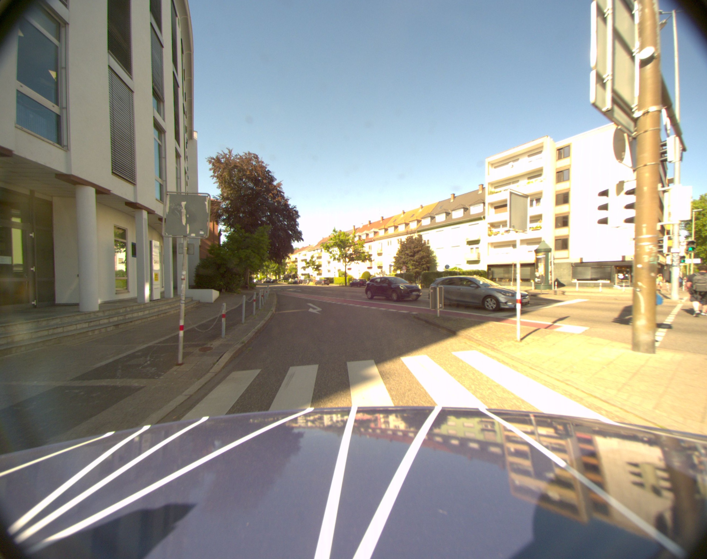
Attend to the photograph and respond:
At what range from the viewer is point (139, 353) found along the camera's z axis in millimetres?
5428

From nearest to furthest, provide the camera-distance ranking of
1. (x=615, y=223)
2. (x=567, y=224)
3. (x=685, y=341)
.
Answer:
(x=615, y=223), (x=685, y=341), (x=567, y=224)

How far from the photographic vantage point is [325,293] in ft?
83.8

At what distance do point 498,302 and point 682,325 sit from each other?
4.72m

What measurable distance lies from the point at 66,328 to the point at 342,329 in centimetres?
702

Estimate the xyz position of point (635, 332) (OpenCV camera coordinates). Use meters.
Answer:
(4.96, 0.87, 4.38)

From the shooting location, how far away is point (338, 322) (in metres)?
9.26

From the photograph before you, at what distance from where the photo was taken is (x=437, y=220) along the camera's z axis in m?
43.9

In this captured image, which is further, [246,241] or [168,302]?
[246,241]

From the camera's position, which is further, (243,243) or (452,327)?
(243,243)

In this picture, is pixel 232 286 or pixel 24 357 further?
pixel 232 286

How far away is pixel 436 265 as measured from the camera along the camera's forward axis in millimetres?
43664

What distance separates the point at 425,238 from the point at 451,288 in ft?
119

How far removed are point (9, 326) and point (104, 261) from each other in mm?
4338

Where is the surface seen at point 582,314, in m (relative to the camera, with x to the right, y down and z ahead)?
(8.64, 1.24, 9.42)

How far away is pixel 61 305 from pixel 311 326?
835 centimetres

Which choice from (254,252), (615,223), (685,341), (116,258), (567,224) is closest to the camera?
(615,223)

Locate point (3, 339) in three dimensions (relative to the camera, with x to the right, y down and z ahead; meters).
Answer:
(-7.14, 1.15, 5.05)

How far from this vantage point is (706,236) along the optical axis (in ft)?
176

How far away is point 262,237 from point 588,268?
36.3 meters

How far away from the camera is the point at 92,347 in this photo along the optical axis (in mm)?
5767

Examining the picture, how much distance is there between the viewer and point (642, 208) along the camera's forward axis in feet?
14.0

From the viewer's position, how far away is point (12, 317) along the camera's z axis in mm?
6899
